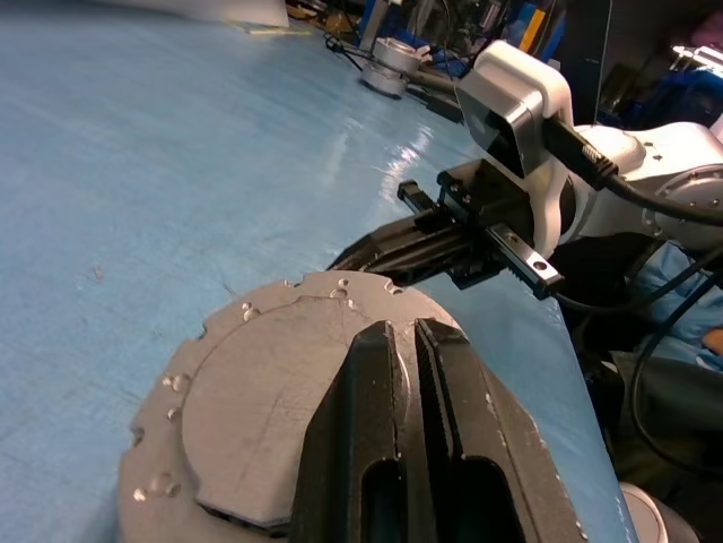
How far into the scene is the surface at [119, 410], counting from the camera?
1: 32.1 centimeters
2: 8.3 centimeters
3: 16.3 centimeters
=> 3: 16.3 centimeters
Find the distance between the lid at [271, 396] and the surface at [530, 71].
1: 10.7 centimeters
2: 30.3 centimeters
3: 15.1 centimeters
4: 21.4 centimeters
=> 3: 15.1 centimeters
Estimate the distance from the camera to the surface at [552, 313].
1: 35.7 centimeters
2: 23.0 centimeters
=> 1: 35.7 centimeters
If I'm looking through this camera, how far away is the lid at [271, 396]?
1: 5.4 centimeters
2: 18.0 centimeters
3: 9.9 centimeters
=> 3: 9.9 centimeters
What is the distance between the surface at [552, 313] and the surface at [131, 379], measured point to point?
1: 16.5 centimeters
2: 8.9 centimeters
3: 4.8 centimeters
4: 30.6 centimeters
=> 4: 30.6 centimeters
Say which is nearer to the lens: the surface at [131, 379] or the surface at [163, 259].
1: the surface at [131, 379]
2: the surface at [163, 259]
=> 1: the surface at [131, 379]
